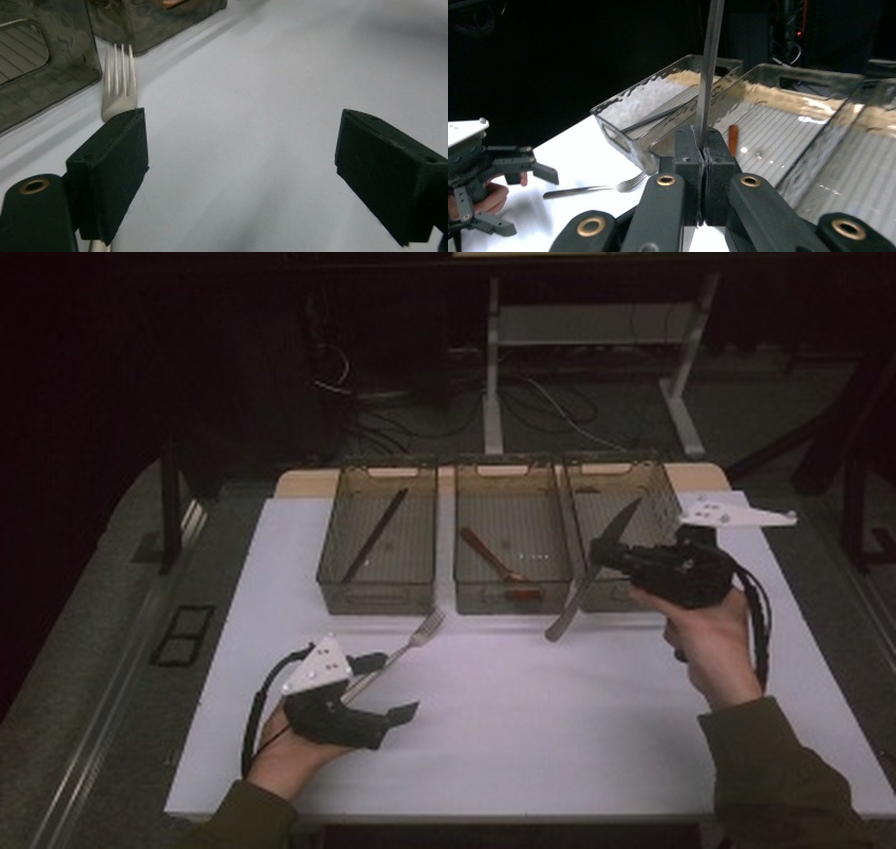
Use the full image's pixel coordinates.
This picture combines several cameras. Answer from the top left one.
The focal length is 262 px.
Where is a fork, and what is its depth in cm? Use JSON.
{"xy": [120, 83], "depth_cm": 20.6}
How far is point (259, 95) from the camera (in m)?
0.21
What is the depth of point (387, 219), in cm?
6.7
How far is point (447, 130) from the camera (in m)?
0.20
